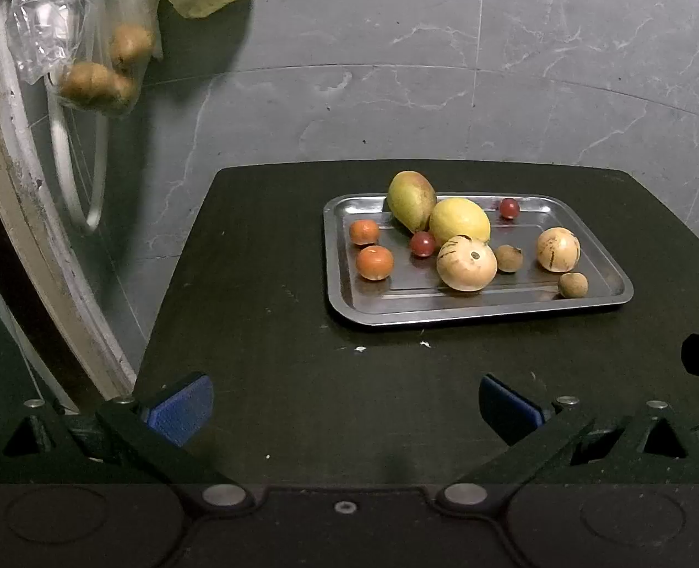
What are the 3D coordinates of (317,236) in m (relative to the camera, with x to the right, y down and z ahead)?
(-0.033, -0.050, 0.430)

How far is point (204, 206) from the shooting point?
18.91 inches

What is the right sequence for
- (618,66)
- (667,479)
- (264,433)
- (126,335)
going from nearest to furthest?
(667,479) < (264,433) < (618,66) < (126,335)

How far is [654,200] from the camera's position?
543 mm

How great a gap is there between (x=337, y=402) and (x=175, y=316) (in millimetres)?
159

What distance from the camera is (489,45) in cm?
48.6

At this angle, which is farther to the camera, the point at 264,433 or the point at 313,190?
the point at 313,190

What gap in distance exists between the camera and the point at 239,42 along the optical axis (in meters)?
0.465

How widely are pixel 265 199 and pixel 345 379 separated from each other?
0.937ft

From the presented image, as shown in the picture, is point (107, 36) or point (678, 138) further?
point (678, 138)

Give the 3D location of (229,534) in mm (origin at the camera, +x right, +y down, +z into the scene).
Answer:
(-17, 35, 49)

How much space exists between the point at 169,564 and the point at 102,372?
0.822 metres

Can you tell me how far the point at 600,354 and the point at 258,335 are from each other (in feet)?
0.932

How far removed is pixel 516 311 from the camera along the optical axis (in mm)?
322

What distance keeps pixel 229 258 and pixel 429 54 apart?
380mm

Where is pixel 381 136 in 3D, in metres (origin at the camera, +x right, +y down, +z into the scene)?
(0.047, -0.210, 0.562)

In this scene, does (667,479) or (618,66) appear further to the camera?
(618,66)

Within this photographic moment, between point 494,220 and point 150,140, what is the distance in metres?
0.486

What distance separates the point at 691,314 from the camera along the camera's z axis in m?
0.326

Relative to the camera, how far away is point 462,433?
0.827 ft

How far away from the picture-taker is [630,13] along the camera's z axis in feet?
1.435

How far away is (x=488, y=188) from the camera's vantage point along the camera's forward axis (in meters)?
0.519

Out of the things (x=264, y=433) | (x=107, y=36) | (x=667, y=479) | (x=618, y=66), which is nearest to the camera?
(x=667, y=479)
